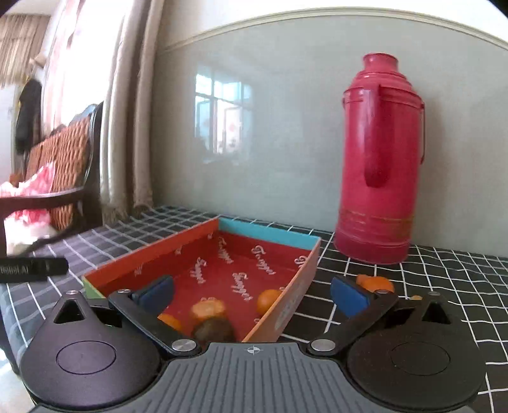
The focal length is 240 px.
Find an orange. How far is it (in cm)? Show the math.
Position in the image: (267, 297)
Endpoints: (257, 310), (274, 289)
Span in the image = √((274 - 257)² + (310 - 289)²) = 27 px
Actual span ≈ 2.8 cm
Distance from the camera = focal length · actual span / span in the image = 240 · 2.8 / 27 = 24.9 cm
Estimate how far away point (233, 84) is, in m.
0.561
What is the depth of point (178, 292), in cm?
27.3
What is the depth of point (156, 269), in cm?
27.4
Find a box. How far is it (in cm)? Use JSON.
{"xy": [221, 258], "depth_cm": 36.5}
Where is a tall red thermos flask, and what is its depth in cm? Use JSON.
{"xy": [385, 113], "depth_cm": 28.8}
